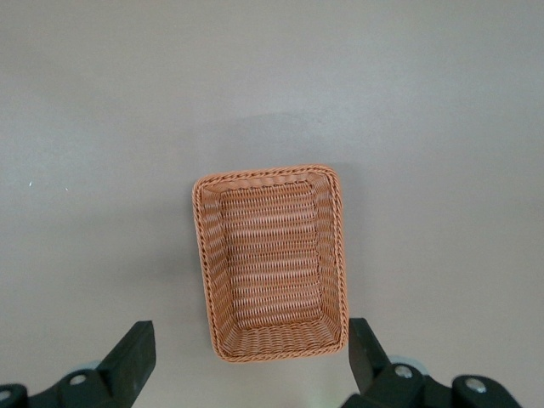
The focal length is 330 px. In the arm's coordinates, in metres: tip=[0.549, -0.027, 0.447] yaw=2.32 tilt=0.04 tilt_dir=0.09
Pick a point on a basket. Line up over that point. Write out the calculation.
Basket: pixel (269, 224)
Going straight down, the gripper lands at: (271, 203)
Offset right in the picture ≈ -0.004 m
Offset up in the picture ≈ -0.038 m
Picture right, in the arm's axes = (cos(yaw), sin(yaw)) = (cos(2.32), sin(2.32)) = (-0.681, 0.732)
Picture up, in the arm's axes = (-sin(yaw), cos(yaw)) = (-0.732, -0.681)
Move = offset right × picture right + offset up × picture up = -0.004 × (-0.681, 0.732) + (-0.038) × (-0.732, -0.681) = (0.031, 0.023) m
Goal = tip + move = (0.549, -0.027) + (0.031, 0.023) = (0.580, -0.004) m
Length of the move = √(0.031² + 0.023²) = 0.039 m
Already lined up (within 0.02 m)? 0.039 ≥ 0.02, so no
